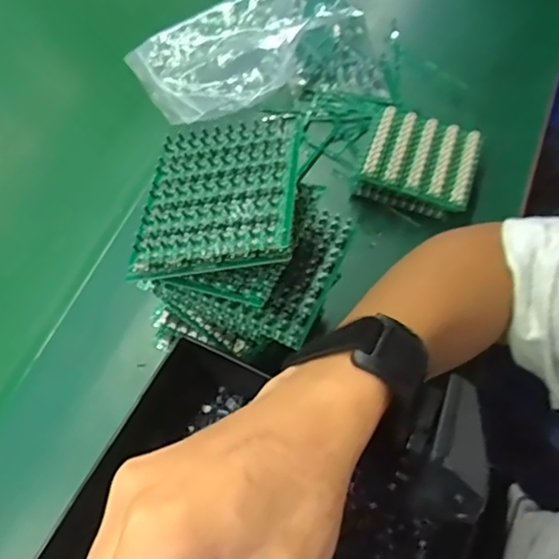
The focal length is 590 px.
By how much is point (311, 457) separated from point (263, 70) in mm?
382

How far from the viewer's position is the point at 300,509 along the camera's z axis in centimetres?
20.2

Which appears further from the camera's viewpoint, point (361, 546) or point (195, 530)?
point (361, 546)

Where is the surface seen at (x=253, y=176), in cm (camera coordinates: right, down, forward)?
(-1.3, -5.2, 29.9)

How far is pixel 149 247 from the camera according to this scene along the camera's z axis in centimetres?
28.8

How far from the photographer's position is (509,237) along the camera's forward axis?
347 millimetres

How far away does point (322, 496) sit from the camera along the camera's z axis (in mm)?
207

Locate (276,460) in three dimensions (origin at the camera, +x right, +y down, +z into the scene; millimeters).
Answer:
(-1, 63, 206)

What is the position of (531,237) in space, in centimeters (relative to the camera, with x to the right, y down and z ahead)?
(15.0, -2.5, 35.0)

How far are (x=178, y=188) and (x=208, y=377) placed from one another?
0.420 feet

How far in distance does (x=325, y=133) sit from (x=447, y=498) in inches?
14.33

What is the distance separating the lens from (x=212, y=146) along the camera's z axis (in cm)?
32.1

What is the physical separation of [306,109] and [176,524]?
0.43 meters

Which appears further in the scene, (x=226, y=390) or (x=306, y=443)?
(x=226, y=390)

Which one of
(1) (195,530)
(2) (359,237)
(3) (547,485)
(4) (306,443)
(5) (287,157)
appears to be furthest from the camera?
(3) (547,485)

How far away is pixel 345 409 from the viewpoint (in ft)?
0.75

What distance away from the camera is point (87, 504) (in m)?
0.36

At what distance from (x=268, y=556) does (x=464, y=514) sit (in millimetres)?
94

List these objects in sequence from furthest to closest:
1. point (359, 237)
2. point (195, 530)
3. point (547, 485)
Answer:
1. point (547, 485)
2. point (359, 237)
3. point (195, 530)

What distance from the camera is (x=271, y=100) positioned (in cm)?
54.4

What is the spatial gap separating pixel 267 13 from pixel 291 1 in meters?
0.03

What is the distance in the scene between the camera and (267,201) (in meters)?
0.29

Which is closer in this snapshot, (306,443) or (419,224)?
(306,443)
